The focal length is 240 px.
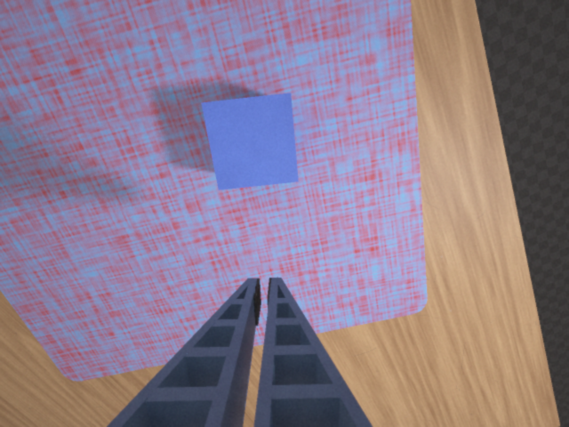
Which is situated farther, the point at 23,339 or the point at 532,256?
the point at 532,256

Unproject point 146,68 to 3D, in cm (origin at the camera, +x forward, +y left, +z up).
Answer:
(17.6, 10.0, 10.4)

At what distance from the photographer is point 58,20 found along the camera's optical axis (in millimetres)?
166

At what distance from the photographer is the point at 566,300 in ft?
3.611

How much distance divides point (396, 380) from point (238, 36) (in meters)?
0.373

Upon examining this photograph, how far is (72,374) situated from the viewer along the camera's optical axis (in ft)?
0.887

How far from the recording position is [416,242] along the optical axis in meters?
0.226

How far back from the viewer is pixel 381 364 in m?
0.276

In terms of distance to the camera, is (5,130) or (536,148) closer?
(5,130)

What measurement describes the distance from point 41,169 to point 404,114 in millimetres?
292

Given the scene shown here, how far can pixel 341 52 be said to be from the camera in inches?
6.91

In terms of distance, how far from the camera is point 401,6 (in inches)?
6.59

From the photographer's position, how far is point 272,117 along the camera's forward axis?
0.141 m

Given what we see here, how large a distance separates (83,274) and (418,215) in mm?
313

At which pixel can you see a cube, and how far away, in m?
(252, 140), 0.145 m

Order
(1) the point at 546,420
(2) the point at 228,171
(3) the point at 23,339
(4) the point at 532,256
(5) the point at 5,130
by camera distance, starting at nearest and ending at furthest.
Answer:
1. (2) the point at 228,171
2. (5) the point at 5,130
3. (3) the point at 23,339
4. (1) the point at 546,420
5. (4) the point at 532,256

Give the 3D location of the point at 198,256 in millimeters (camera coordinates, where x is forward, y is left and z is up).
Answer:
(226, 79, -40)

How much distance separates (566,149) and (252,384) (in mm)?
1286
